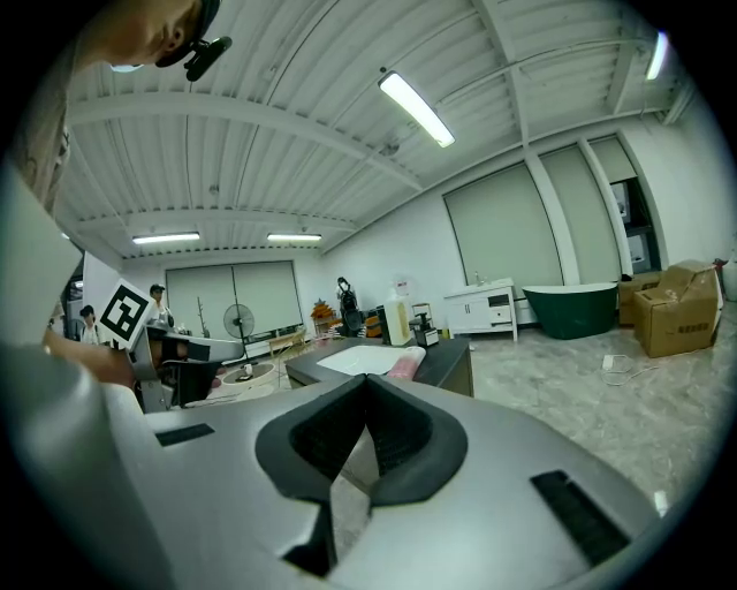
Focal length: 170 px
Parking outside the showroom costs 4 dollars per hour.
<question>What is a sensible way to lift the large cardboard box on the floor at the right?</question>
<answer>With both hands, from underneath</answer>
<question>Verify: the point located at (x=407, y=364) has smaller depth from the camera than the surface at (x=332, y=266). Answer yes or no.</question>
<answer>yes</answer>
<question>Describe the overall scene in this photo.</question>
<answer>A wide-angle view shows a large white room with a ribbed ceiling, bright strip lights and a shiny tiled floor. A gripper with dark jaws fills the foreground, in front of a gray counter with a white basin. Farther back are a dark green bathtub, a white cabinet, cardboard packaging, a fan and a few people.</answer>
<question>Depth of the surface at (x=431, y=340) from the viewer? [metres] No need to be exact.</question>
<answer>0.7 meters</answer>
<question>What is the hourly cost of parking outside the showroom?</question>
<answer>4 dollars</answer>
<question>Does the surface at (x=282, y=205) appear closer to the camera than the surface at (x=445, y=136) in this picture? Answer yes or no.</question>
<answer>no</answer>
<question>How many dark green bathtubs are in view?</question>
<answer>There is one dark green bathtub.</answer>
